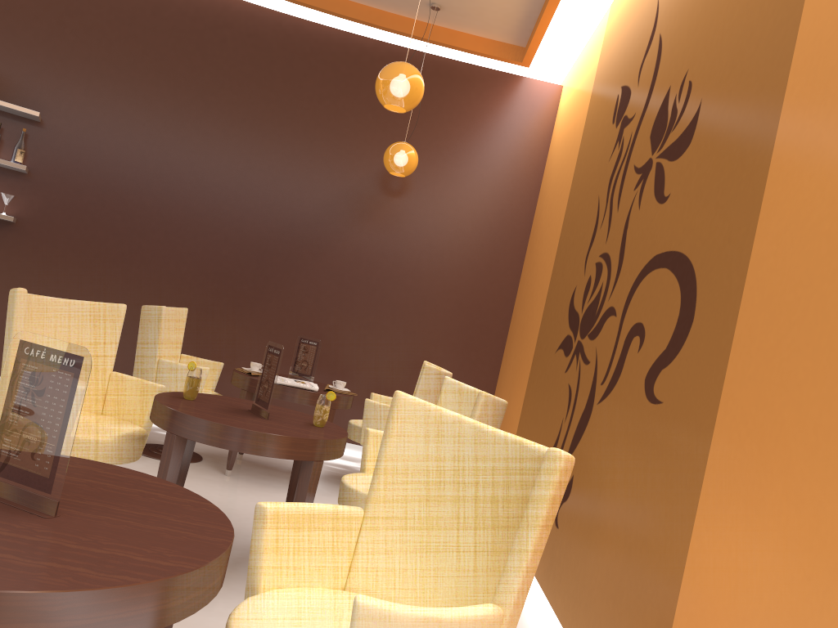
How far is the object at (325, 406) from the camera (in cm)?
335.7
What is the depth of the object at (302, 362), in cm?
524.3
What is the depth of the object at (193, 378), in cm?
328.4
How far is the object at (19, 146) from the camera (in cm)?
589.4
